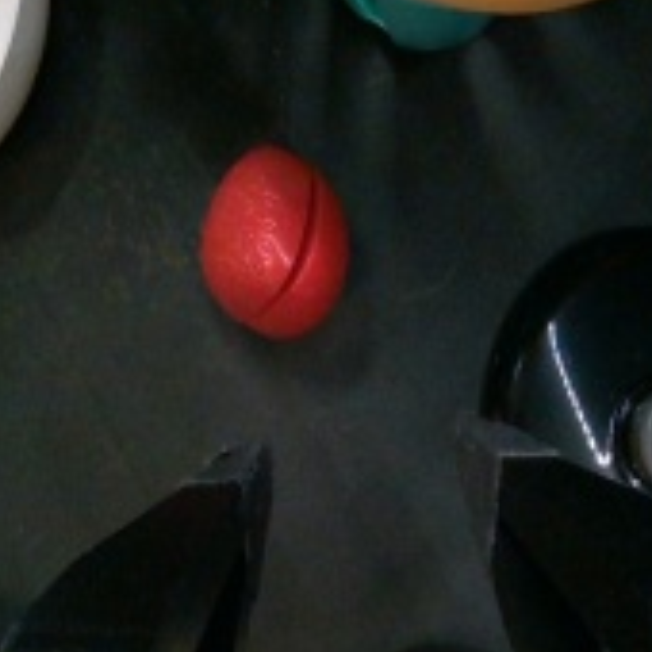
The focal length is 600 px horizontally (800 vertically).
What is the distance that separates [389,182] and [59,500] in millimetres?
158

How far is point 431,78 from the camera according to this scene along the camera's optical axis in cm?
24.2

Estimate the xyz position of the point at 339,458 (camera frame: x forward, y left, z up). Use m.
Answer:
(0.227, -0.005, -0.038)

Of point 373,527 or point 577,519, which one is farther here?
point 373,527

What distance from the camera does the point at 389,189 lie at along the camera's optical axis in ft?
0.778

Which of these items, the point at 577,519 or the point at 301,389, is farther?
the point at 301,389

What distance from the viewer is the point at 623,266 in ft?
0.736

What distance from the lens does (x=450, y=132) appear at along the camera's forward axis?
238 millimetres

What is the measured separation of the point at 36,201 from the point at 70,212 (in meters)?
0.015

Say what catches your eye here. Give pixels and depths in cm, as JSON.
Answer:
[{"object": "red tomato", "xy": [274, 235], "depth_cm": 19.7}, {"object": "black round lid", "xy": [650, 389], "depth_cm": 20.5}]

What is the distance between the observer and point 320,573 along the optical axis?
8.75 inches

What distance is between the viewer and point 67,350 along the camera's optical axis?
0.238 m

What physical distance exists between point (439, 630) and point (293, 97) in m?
0.164

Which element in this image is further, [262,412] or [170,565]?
[262,412]

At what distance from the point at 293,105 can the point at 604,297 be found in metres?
0.131

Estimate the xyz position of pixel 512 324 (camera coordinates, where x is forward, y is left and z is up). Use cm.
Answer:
(22.7, -7.0, 0.0)

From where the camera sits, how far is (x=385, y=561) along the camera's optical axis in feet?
0.725

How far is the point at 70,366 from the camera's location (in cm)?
23.7
